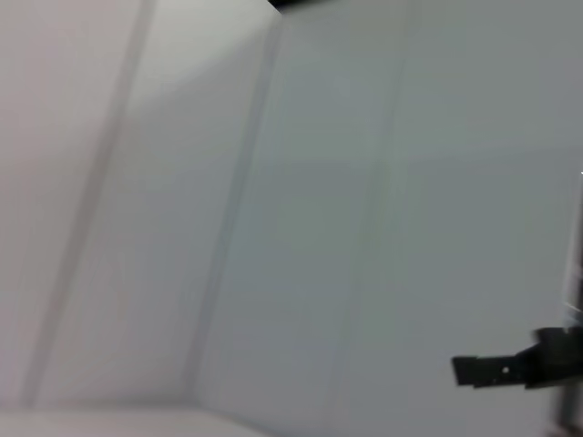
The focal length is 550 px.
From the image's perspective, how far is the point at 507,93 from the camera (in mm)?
881

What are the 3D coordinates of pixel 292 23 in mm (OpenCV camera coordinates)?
(16, -447, 1254)

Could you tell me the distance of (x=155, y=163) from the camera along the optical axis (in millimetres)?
1063

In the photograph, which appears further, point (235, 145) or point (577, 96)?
point (235, 145)

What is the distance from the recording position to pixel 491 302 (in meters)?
0.81

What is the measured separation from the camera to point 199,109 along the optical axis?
1.13 metres

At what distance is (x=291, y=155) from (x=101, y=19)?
16.92 inches

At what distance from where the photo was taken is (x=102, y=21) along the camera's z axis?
98.6 centimetres

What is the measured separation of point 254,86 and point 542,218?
681mm

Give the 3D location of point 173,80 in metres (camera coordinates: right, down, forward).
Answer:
(-0.218, -0.276, 1.087)

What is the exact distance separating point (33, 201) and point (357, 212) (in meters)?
0.55

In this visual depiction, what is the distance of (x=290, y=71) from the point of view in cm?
121.3

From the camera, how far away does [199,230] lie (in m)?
1.14

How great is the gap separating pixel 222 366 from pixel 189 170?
395 millimetres

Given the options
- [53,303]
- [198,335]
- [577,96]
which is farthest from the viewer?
[198,335]

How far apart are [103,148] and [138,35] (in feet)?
0.74

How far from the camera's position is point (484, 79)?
913mm

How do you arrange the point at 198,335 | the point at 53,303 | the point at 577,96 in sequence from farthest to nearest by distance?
1. the point at 198,335
2. the point at 53,303
3. the point at 577,96

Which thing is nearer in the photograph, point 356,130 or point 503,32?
point 503,32

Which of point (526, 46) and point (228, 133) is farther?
point (228, 133)

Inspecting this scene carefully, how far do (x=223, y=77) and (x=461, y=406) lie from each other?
0.78 meters

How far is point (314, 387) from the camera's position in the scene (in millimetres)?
953

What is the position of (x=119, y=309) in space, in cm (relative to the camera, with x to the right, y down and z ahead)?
(-30.3, 16.0, 102.1)
